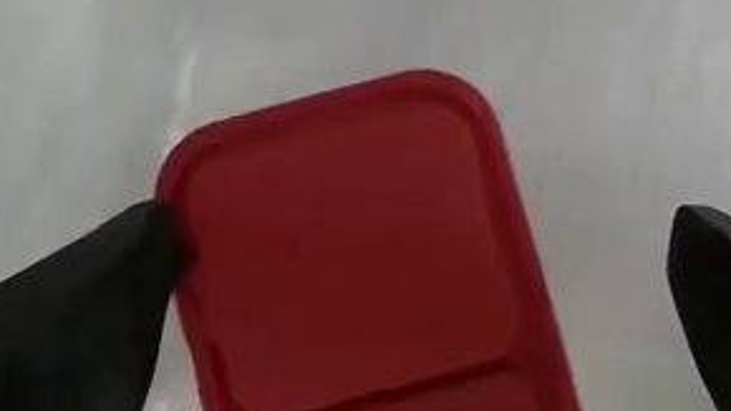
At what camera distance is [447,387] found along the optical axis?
0.110m

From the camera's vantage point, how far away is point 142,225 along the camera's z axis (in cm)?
9.9

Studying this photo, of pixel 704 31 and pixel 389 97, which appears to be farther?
pixel 704 31

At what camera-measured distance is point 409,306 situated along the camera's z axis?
110mm

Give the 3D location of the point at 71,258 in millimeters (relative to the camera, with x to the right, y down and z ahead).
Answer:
(-32, 6, 89)

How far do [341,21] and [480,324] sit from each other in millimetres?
98

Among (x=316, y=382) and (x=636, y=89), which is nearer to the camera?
(x=316, y=382)

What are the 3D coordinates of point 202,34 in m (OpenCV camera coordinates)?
(-0.037, -0.039, 0.183)

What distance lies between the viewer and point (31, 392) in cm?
7.1

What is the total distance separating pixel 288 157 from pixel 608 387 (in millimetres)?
116

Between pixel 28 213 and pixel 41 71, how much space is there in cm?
3.1

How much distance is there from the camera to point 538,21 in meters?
0.190

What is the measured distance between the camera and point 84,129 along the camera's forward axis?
0.181 meters

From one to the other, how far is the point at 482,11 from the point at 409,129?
0.090 metres

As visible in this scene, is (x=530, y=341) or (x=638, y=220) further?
(x=638, y=220)

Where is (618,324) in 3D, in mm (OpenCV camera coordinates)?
(58, 27, 192)

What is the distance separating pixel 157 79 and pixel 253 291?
89 millimetres

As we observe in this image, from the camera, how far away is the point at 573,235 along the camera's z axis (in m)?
0.191

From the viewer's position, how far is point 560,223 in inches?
7.49

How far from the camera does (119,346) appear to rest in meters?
0.089

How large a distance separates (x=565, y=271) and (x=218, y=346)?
0.104 meters
